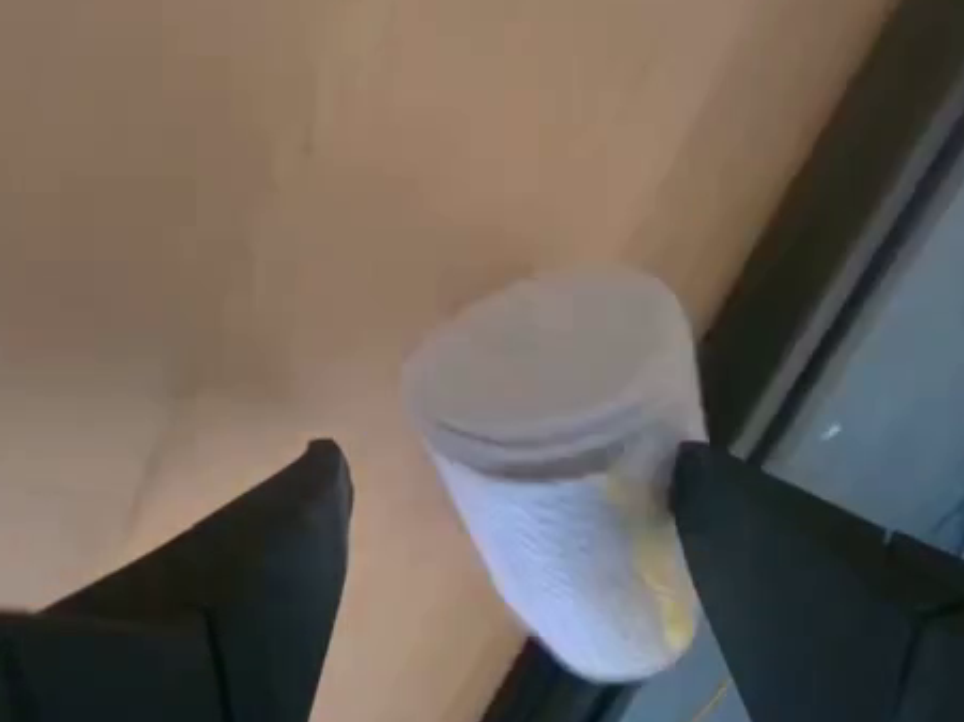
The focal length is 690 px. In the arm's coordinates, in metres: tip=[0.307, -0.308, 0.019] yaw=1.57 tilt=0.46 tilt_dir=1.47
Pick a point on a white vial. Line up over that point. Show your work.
White vial: pixel (565, 468)
Going straight down, the gripper lands at: (501, 483)
Offset right in the image ≈ 0.003 m
Offset up in the image ≈ 0.008 m
Image right, in the arm's axes = (cos(yaw), sin(yaw)) = (cos(1.57), sin(1.57)) = (0.001, 1.000)
Image up, in the arm's axes = (-sin(yaw), cos(yaw)) = (-1.000, 0.001)
Move = offset right × image right + offset up × image up = 0.003 × (0.001, 1.000) + 0.008 × (-1.000, 0.001) = (-0.008, 0.003) m
Target = tip + move = (0.307, -0.308) + (-0.008, 0.003) = (0.299, -0.305) m
Length of the move = √((-0.008)² + 0.003²) = 0.009 m
Lined up before the move (within 0.02 m)? 0.009 < 0.02, so yes
